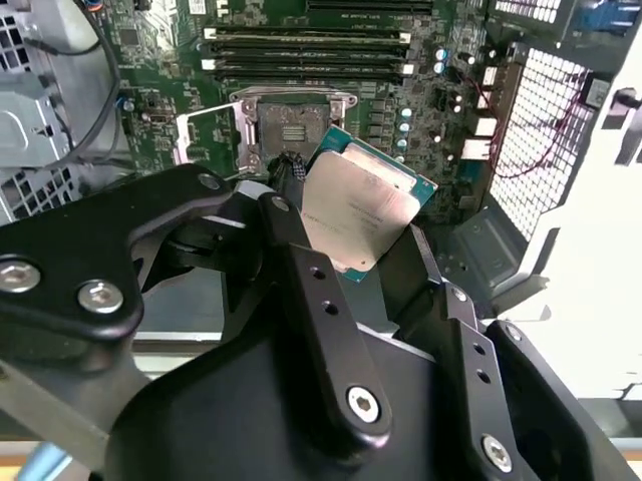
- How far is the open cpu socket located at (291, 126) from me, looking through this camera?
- 33.3 centimeters
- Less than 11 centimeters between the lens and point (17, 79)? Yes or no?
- no
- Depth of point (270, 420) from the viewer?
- 6.3 centimeters
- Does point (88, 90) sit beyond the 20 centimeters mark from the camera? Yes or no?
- yes
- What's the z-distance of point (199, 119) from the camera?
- 33.1 centimeters
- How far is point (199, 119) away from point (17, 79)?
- 12.2 centimeters
